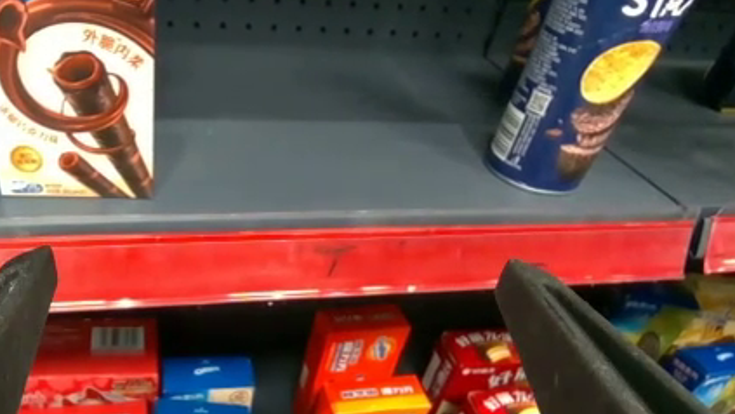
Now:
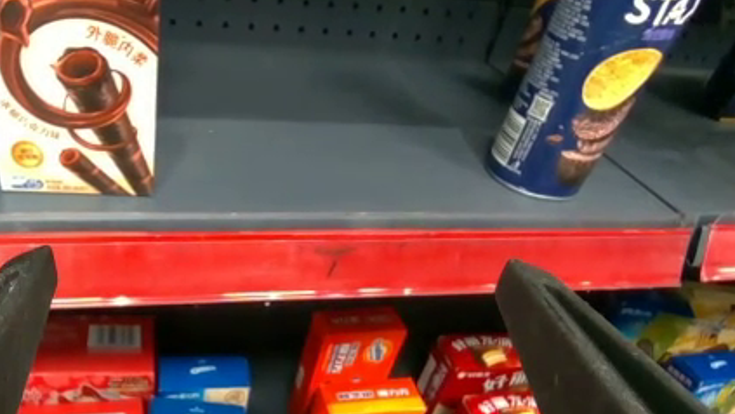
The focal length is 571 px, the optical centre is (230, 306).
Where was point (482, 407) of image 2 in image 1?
[487, 404]
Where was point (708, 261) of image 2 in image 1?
[711, 253]
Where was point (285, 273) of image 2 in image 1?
[287, 273]
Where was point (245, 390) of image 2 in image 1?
[249, 390]
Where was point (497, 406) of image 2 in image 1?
[502, 402]
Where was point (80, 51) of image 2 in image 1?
[77, 55]
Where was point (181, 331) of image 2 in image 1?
[184, 332]
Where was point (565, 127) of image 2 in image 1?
[564, 121]
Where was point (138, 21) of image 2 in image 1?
[134, 24]
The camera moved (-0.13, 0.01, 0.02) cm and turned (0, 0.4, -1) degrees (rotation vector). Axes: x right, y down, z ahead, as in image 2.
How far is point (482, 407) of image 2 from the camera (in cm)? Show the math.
In image 1: (487, 404)
Lens distortion: small
With the camera's turn undone = (487, 404) rotated by (0, -0.4, 1) degrees = (480, 408)
Disparity in x = 480 − 482 = -2 px, too small to triangulate
Depth ≈ 65.2 cm
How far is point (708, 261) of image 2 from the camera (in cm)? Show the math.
In image 1: (711, 253)
Lens distortion: too large to triangulate
Depth ≈ 39.4 cm
